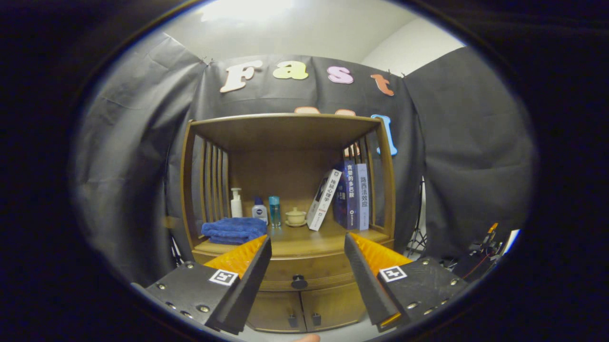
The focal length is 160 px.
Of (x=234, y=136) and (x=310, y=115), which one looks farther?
(x=234, y=136)

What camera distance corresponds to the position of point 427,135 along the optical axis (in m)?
0.855

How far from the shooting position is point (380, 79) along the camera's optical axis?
906 mm

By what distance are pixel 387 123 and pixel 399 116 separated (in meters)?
0.180

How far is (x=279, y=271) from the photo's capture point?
0.310 metres

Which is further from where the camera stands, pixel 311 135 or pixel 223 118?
pixel 311 135

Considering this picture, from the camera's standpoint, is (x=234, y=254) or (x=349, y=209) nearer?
(x=234, y=254)

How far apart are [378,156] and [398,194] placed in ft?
1.046

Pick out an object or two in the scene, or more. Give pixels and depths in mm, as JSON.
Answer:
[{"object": "drawer knob", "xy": [299, 281], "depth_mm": 301}, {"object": "wooden cabinet", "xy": [285, 266], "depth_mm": 312}, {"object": "worktop", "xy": [304, 244], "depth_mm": 388}]

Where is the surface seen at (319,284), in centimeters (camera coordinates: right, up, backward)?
(3.4, -33.1, -32.0)

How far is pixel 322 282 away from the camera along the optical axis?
322 mm

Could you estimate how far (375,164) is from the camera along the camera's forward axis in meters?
0.816

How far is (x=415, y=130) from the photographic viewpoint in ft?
2.994

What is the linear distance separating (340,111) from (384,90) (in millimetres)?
514

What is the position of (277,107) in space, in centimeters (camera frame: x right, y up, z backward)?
(-16.0, 42.5, -73.7)

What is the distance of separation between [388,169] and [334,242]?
27.4cm

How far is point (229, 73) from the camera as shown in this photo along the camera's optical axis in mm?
694

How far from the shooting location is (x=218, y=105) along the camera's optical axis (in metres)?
0.683
